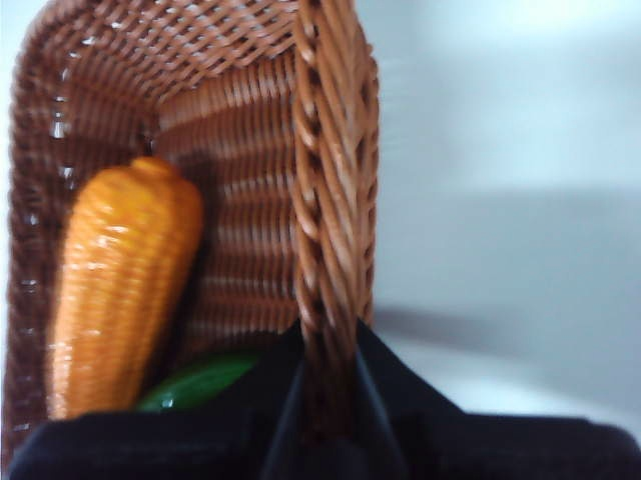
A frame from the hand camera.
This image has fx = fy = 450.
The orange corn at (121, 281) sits 18 centimetres from the camera.
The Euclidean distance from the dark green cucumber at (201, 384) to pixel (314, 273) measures 8 centimetres.
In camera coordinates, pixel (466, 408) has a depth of 17 centimetres.
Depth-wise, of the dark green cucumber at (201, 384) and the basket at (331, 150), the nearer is the basket.
